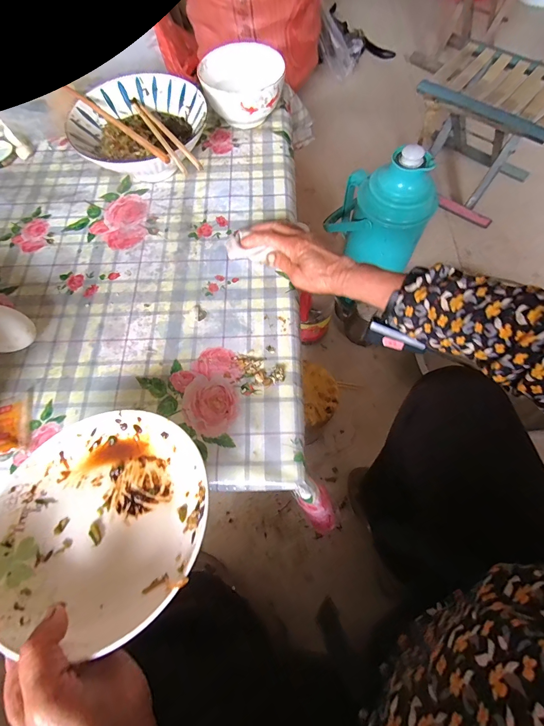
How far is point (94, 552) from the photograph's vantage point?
0.267 m

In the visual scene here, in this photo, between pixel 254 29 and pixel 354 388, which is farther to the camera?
pixel 254 29

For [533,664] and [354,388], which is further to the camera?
[354,388]

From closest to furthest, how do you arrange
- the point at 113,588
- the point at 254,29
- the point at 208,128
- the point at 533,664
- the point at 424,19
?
the point at 533,664 → the point at 113,588 → the point at 208,128 → the point at 254,29 → the point at 424,19

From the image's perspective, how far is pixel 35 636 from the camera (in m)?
0.207

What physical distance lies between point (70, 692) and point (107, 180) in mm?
585

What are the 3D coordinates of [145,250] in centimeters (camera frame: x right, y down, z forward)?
(-17.3, -15.3, 45.2)

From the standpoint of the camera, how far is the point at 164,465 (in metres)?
0.306

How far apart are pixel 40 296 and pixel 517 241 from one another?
1.187m

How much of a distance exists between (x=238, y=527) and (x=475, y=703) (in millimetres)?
562

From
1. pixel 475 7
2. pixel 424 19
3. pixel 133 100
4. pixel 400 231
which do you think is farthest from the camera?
pixel 424 19

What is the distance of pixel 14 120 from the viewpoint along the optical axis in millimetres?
509

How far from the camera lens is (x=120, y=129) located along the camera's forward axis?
43.6 centimetres

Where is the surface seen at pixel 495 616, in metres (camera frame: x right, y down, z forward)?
(0.133, 0.151, 0.198)

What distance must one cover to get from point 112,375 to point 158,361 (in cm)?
5.4

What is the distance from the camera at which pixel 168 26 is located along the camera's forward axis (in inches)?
43.00

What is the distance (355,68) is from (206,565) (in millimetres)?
1667

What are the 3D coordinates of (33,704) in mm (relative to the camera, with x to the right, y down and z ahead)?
(-134, 192, 186)

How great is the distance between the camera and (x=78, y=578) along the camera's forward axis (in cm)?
25.8

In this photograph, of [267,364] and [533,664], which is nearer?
[533,664]

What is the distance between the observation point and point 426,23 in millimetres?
1418

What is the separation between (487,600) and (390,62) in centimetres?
185.4

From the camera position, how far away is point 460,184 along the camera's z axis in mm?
1071
